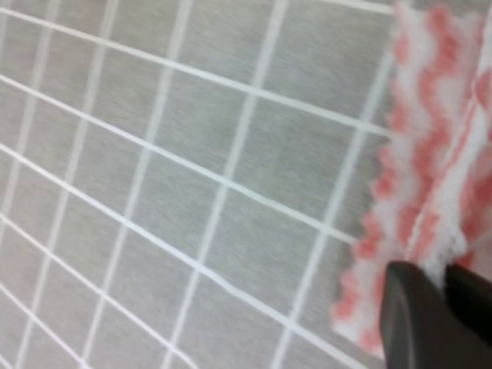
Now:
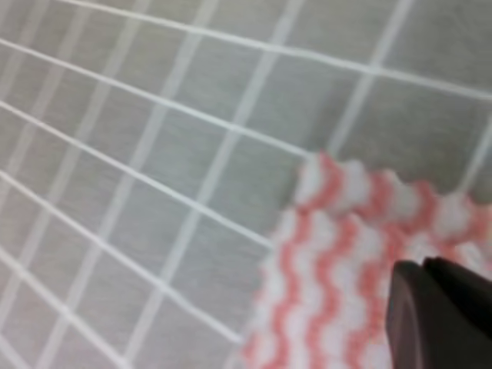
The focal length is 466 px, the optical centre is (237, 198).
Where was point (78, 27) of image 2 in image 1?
out of view
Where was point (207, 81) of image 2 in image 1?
out of view
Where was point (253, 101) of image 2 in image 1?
out of view
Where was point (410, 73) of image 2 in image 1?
out of view
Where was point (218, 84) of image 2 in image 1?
out of view
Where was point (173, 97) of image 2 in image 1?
out of view
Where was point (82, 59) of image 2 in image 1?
out of view
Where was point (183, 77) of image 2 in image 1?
out of view
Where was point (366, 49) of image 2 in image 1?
out of view
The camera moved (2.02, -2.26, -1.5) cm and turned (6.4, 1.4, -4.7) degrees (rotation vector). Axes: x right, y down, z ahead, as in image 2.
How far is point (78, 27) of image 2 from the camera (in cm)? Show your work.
Same point in image 1: out of view, so can't triangulate
Depth ~ 34.1 cm
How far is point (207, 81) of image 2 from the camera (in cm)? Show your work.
Same point in image 1: out of view, so can't triangulate
Depth ~ 26.2 cm
